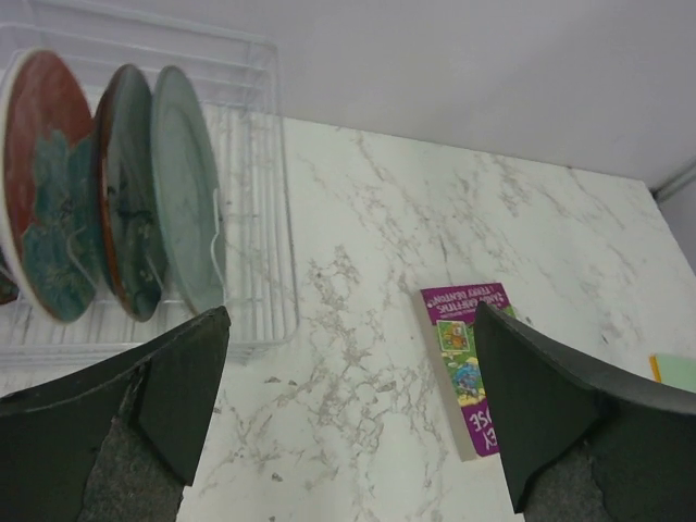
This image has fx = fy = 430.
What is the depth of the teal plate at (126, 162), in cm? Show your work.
Physical size ≈ 18.9 cm
Opposite edges: (116, 71), (139, 320)
Size in pixels = sqrt((139 - 116)^2 + (320 - 71)^2) = 250 px
Distance = focal length * physical size / size in pixels = 430 * 18.9 / 250 = 32.5 cm
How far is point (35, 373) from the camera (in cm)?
38.0
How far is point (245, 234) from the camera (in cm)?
51.8
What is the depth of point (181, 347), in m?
0.11
